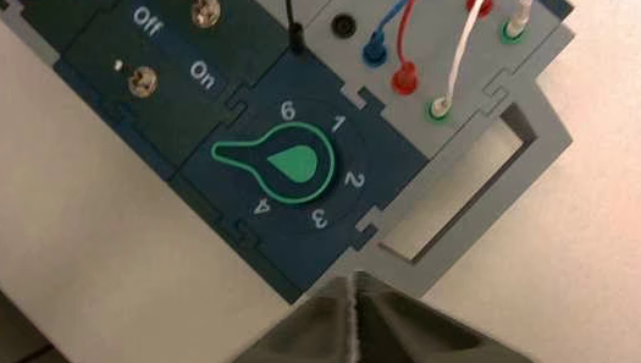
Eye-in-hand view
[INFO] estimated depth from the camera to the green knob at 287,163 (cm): 27.5
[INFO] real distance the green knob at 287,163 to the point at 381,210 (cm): 5.6
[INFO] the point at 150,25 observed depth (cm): 29.8
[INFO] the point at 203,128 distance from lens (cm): 29.1
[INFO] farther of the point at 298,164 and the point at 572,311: point at 572,311
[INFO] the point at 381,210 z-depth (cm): 27.9
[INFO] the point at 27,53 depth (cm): 39.3
